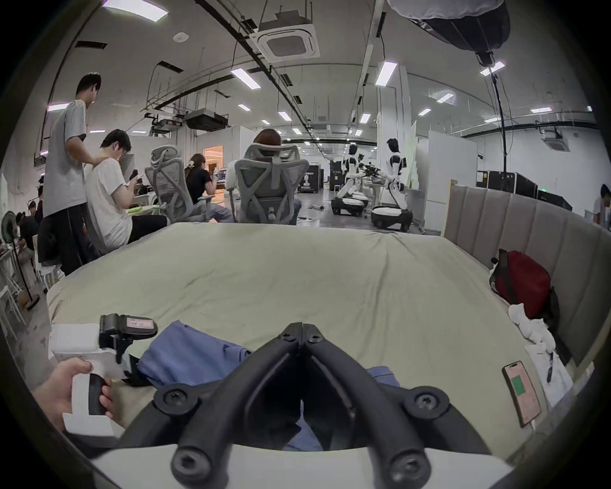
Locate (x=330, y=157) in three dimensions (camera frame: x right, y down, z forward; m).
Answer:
(1.095, -3.895, 7.440)

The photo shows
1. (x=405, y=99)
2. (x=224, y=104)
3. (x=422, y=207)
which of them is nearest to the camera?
(x=422, y=207)

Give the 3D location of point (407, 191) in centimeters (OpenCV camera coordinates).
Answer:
(213.5, -110.9, 331.0)

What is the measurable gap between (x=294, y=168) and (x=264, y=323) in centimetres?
107.7

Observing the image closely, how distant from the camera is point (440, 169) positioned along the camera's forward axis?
7.557 feet

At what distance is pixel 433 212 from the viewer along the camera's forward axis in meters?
2.585

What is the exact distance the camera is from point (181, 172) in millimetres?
1246

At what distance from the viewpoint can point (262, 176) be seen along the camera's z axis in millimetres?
1132

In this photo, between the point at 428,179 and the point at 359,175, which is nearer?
the point at 428,179

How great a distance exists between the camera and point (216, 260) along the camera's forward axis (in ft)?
2.095

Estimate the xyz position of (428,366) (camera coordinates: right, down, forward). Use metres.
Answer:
(0.227, 0.225, 0.232)

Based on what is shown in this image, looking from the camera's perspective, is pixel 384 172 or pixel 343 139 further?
pixel 343 139

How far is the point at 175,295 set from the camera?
41.5 centimetres

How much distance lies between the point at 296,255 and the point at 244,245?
258 millimetres

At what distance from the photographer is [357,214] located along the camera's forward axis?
3.715 meters

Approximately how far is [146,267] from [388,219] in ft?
9.891

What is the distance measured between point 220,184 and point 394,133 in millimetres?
5484

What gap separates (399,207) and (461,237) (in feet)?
7.317

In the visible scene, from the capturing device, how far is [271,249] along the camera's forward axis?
29.69 inches

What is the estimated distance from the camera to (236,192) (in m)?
1.385

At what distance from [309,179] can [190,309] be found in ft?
25.340

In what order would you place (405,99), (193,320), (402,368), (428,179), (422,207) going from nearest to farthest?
(402,368) < (193,320) < (428,179) < (422,207) < (405,99)

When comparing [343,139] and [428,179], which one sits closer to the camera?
[428,179]
